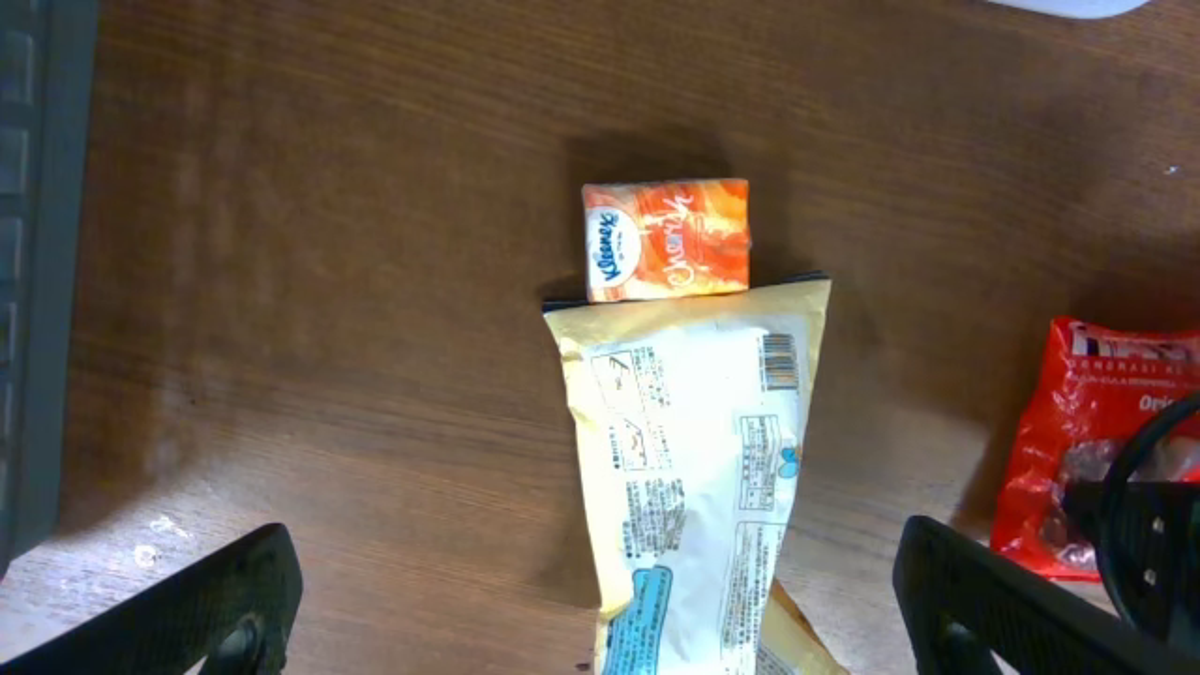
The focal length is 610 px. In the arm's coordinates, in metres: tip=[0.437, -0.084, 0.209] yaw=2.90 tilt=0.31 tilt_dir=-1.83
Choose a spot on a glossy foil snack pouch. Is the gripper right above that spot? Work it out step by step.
Glossy foil snack pouch: at (1118, 374)
Where the gripper would land: (597, 354)
Error right in the image ≈ 0.245 m
Error up in the image ≈ -0.008 m
Image right, in the arm's axes = (cos(yaw), sin(yaw)) = (cos(2.90), sin(2.90)) = (-0.971, 0.239)
Image up, in the arm's axes = (-sin(yaw), cos(yaw)) = (-0.239, -0.971)
Move = error right × image right + error up × image up = 0.245 × (-0.971, 0.239) + (-0.008) × (-0.239, -0.971) = (-0.236, 0.066) m
Goal = tip + move = (0.437, -0.084) + (-0.236, 0.066) = (0.201, -0.018) m
Distance to move = √((-0.236)² + 0.066²) = 0.245 m
Lined up (within 0.02 m)? 0.245 ≥ 0.02, so no
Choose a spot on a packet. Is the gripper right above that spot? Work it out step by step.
Packet: at (668, 231)
Where the gripper would land: (597, 354)
Error right in the image ≈ 0.031 m
Error up in the image ≈ 0.056 m
Image right, in the arm's axes = (cos(yaw), sin(yaw)) = (cos(2.90), sin(2.90)) = (-0.971, 0.239)
Image up, in the arm's axes = (-sin(yaw), cos(yaw)) = (-0.239, -0.971)
Move = error right × image right + error up × image up = 0.031 × (-0.971, 0.239) + 0.056 × (-0.239, -0.971) = (-0.043, -0.047) m
Goal = tip + move = (0.437, -0.084) + (-0.043, -0.047) = (0.394, -0.131) m
Distance to move = √((-0.043)² + (-0.047)²) = 0.064 m
Lined up (within 0.02 m)? 0.064 ≥ 0.02, so no
